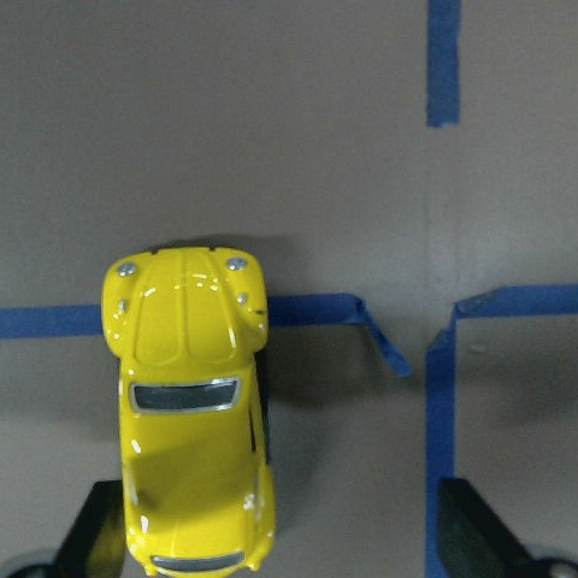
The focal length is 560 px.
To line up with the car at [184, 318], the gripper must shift left.
